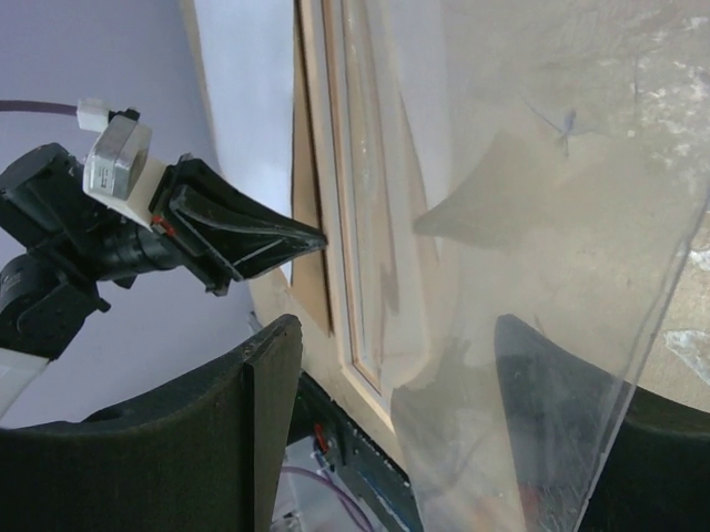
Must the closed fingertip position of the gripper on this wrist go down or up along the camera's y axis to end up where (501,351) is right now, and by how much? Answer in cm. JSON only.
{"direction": "down", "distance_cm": 3.4}

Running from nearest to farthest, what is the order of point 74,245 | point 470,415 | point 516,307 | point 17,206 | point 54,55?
1. point 516,307
2. point 470,415
3. point 17,206
4. point 74,245
5. point 54,55

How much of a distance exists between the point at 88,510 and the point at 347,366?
0.435 m

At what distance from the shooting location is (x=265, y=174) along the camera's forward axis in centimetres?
58.6

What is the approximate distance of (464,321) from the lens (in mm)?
304

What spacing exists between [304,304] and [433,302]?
0.282 metres

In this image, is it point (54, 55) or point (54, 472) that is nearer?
point (54, 472)

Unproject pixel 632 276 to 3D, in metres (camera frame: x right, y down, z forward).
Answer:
(0.114, 0.004, 0.186)

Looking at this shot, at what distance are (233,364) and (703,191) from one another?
160 mm

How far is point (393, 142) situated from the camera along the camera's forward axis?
32.0 centimetres

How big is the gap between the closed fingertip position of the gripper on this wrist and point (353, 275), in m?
0.290

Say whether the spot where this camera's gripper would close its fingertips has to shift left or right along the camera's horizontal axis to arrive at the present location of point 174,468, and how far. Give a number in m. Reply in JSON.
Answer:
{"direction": "left", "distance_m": 0.039}

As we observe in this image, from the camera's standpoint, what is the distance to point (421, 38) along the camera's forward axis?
0.868ft

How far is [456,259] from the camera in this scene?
0.290 m

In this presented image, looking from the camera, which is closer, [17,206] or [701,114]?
[701,114]

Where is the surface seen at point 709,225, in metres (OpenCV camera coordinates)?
(0.123, -0.014, 0.154)

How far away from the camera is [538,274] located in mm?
233

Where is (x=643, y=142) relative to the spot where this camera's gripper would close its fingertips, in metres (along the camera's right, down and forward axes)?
(0.093, -0.064, 0.019)

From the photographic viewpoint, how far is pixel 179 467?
7.2cm

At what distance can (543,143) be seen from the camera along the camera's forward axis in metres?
0.209

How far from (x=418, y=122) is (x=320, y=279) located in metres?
0.260

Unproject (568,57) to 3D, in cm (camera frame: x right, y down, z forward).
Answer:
(8.6, -8.4, 18.6)

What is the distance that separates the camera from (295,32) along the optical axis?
0.398 metres

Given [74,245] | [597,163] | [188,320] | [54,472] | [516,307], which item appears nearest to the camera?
[54,472]

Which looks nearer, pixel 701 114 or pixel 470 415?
pixel 701 114

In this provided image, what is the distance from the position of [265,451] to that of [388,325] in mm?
297

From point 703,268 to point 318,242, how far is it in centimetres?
30.1
